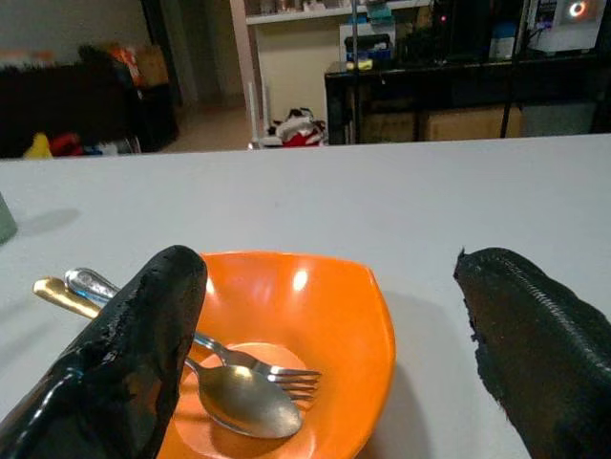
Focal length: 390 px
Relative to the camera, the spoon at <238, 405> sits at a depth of 0.208 metres.
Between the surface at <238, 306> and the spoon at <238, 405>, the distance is 0.079 metres.
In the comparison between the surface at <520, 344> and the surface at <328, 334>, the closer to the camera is the surface at <520, 344>.
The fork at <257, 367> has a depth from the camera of 0.241 metres.
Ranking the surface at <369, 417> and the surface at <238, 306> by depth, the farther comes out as the surface at <238, 306>.
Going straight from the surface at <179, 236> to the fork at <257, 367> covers 0.246 metres.
